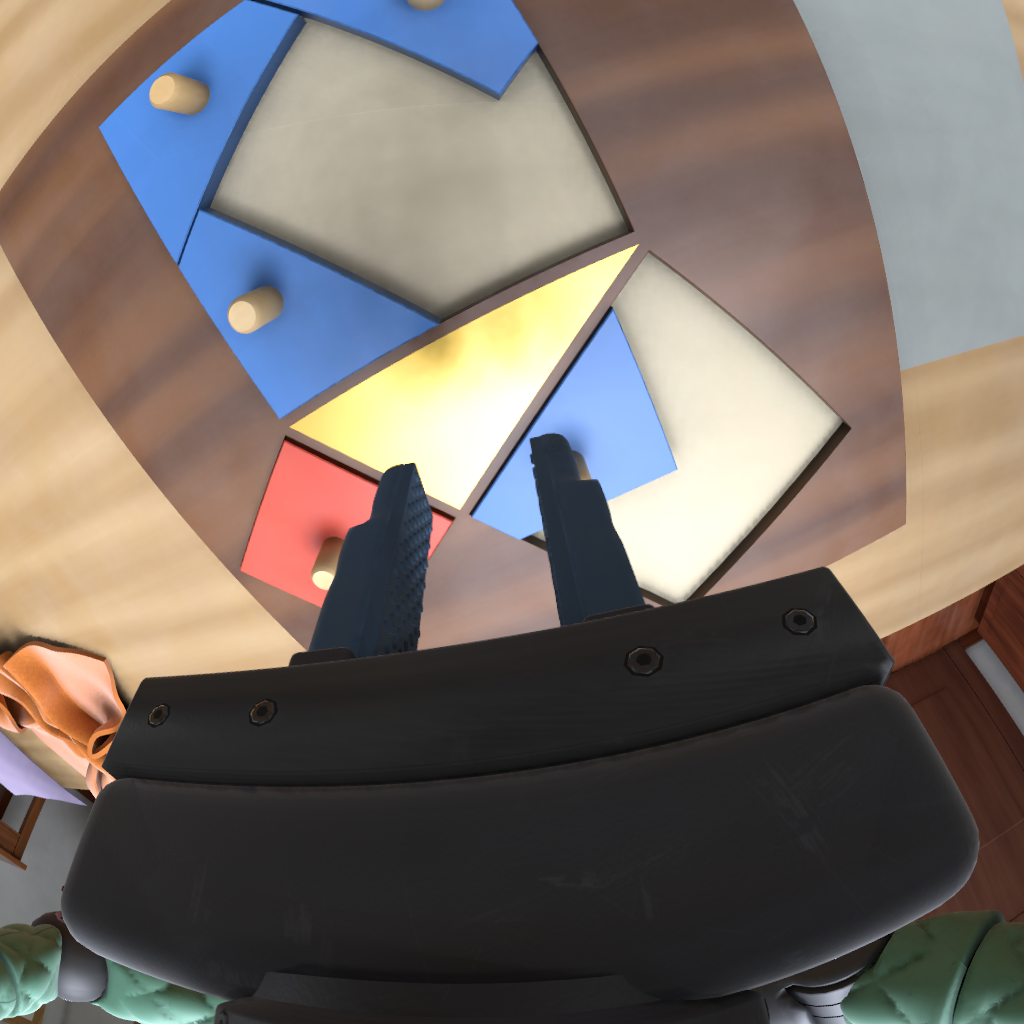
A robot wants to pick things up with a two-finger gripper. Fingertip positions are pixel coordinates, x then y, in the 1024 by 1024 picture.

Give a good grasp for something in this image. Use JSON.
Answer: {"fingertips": [[245, 261], [284, 347]]}

